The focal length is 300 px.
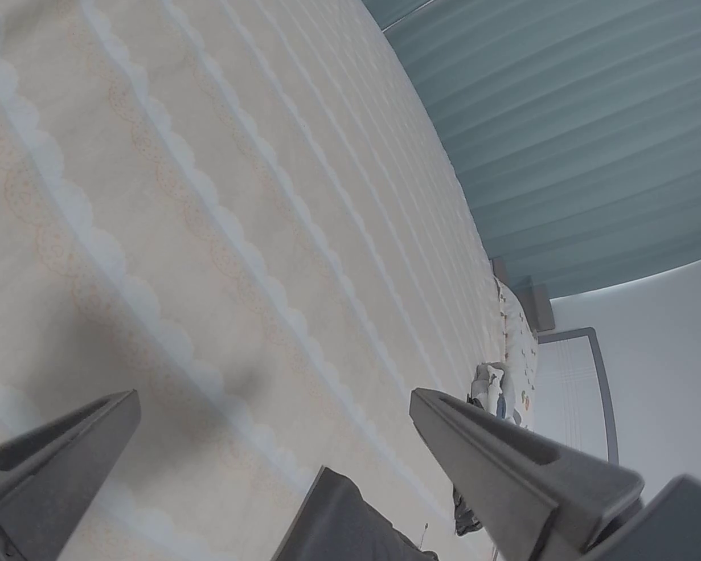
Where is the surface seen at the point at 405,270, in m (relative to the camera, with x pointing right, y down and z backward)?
(0.075, -0.013, -0.416)

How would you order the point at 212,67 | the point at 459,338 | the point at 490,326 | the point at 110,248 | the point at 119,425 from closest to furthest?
the point at 119,425 → the point at 110,248 → the point at 212,67 → the point at 459,338 → the point at 490,326

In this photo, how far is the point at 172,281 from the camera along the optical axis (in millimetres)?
137

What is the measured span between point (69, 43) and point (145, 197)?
0.112m

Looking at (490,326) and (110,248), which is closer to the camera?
(110,248)

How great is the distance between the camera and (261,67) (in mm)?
233

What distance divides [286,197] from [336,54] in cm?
35.6

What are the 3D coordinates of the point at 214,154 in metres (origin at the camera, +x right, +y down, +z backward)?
(-0.089, -0.085, -0.172)

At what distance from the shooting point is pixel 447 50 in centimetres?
111.3

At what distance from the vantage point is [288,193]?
23.1 centimetres

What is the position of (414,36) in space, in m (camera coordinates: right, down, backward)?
(0.357, -1.079, -1.103)

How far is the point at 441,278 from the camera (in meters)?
0.570

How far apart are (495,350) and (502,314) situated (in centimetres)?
34.1

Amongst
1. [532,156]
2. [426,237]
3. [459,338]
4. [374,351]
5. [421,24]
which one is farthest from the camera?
[532,156]

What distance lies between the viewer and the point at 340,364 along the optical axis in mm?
251

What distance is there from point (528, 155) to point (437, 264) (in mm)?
1165

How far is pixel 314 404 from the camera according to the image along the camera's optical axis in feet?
0.711

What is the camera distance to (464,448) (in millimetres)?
76

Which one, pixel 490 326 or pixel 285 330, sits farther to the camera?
pixel 490 326

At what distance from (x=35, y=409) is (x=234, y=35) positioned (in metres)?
0.320

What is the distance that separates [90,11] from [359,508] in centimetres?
42.7

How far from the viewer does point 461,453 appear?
0.255ft

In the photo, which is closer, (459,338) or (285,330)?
(285,330)
